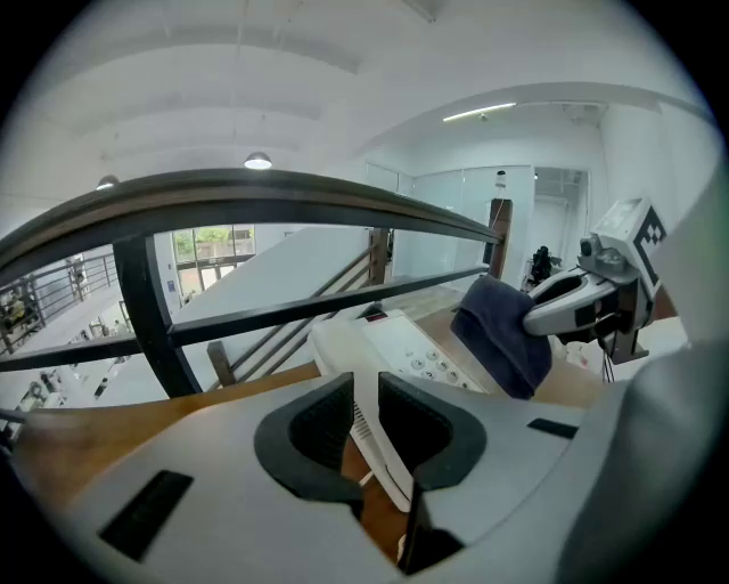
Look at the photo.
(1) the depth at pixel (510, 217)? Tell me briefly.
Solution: It's 1.13 metres away.
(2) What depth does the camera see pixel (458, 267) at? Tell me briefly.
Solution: Approximately 3.75 metres.
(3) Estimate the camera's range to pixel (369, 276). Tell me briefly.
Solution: That's 2.64 metres.
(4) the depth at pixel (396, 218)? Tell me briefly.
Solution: It's about 0.38 metres away.
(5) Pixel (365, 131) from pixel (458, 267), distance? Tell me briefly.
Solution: Best guess: 3.37 metres.
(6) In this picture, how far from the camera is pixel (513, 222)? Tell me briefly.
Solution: The camera is 2.75 metres from pixel (513, 222).
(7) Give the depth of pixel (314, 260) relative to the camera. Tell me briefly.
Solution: About 2.04 metres from the camera.
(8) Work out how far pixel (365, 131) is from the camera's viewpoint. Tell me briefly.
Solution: Roughly 2.26 metres.
